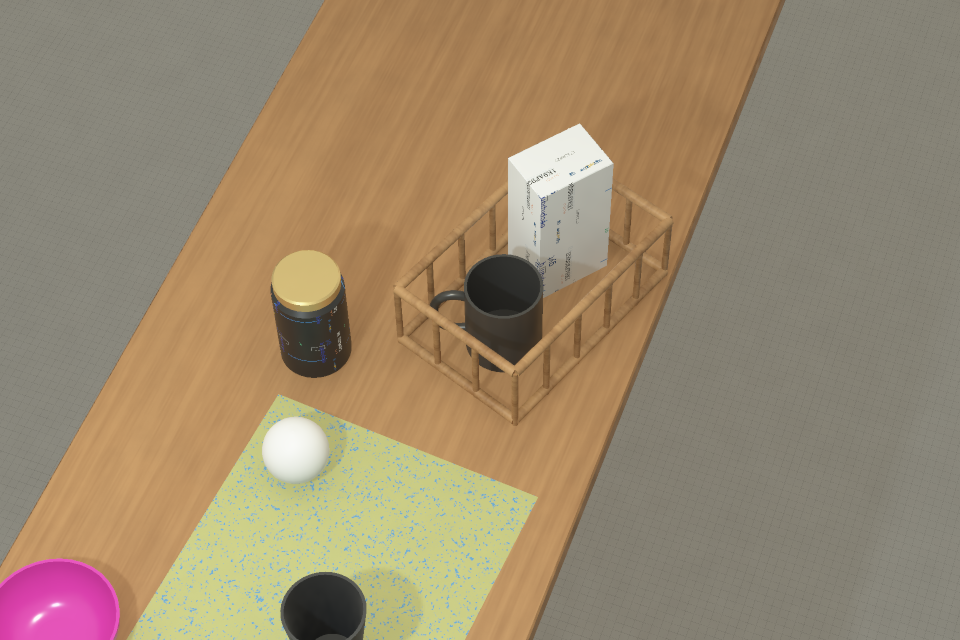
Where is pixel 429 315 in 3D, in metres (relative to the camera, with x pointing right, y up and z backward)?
(-0.050, 0.004, -2.004)

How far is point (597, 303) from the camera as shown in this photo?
212.8cm

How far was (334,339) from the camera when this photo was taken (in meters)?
2.030

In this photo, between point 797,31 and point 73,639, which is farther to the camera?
point 797,31

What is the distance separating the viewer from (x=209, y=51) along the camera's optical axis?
3425 mm

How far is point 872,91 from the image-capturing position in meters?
3.354

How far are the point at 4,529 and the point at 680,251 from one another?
4.011ft

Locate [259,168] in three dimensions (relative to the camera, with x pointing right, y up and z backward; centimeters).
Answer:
(-24.6, 16.9, -224.0)

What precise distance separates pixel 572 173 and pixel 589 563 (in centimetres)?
98.4

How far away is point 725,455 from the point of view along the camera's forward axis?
2.953m

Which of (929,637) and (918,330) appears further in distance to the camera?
(918,330)

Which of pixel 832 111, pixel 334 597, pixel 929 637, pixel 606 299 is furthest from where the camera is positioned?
pixel 832 111

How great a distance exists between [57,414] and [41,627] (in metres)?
1.126

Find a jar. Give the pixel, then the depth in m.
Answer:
(311,313), 1.983 m

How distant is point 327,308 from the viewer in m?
1.987

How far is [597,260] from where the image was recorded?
2137mm

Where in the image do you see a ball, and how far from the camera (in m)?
(295,450), 1.956 m

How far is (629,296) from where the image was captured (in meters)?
2.133

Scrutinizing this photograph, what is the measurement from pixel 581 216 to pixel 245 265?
0.376 meters
